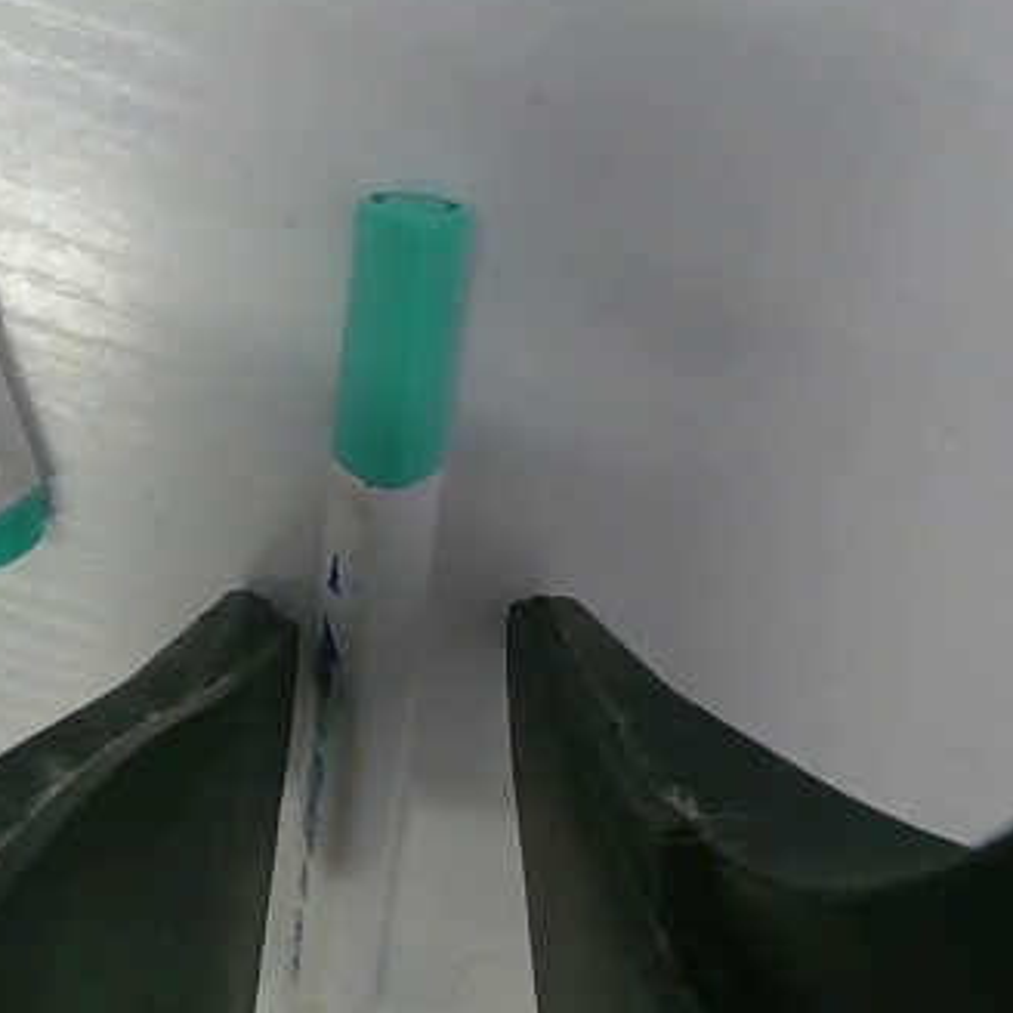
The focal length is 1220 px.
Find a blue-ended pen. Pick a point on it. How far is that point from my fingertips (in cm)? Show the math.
Where the fingertips would meet: at (398, 618), depth ≈ 14.9 cm
Blue-ended pen: at (409, 257), depth ≈ 12.6 cm
Ahead = object depth − fingertip depth = 12.6 − 14.9 = -2.3 cm
Right of the fingertips ≈ 0.2 cm
Down from the fingertips ≈ -4.0 cm
Straight-line distance = √(ahead² + right² + down²) = √((-2.3)² + 0.2² + (-4.0)²) = 4.6 cm
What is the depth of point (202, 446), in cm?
14.1
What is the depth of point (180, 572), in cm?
14.7
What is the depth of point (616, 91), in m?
0.13
